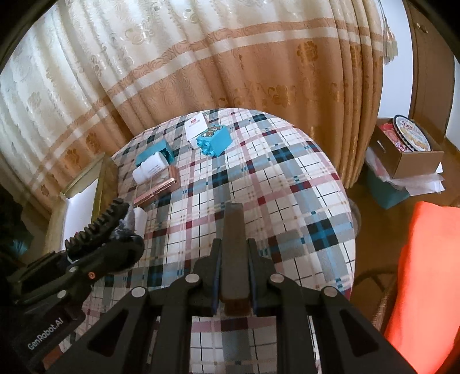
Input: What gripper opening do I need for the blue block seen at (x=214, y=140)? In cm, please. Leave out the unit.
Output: 5.1
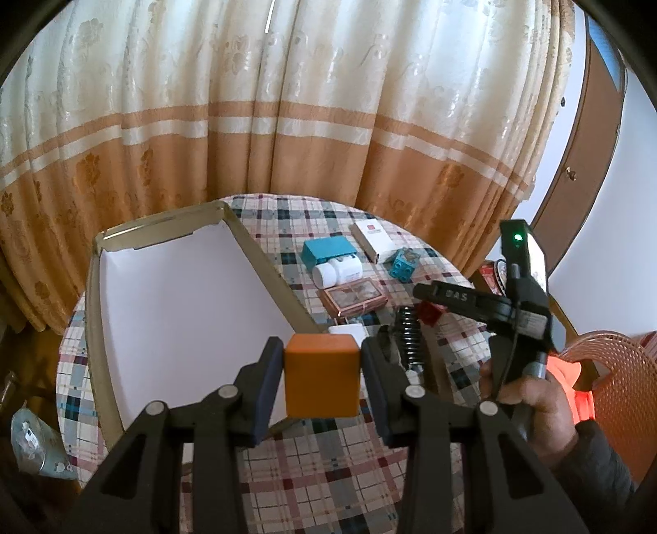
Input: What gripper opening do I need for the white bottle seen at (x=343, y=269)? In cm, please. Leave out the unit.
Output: 3.3
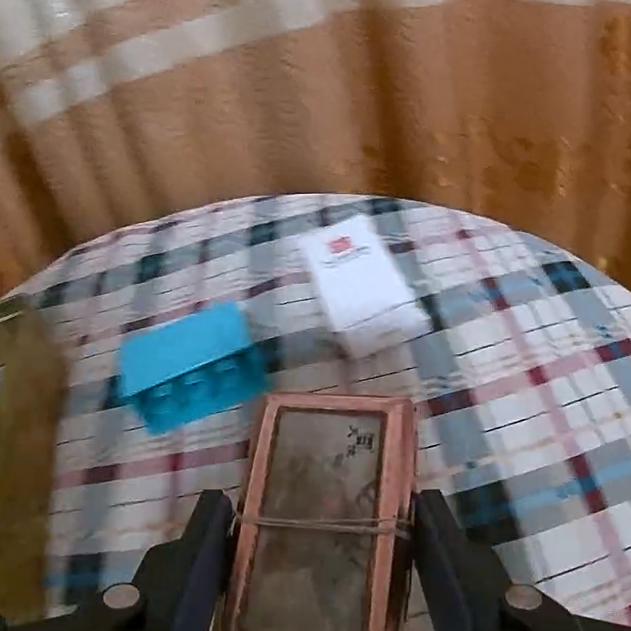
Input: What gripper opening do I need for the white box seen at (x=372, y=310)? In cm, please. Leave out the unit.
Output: 4.0
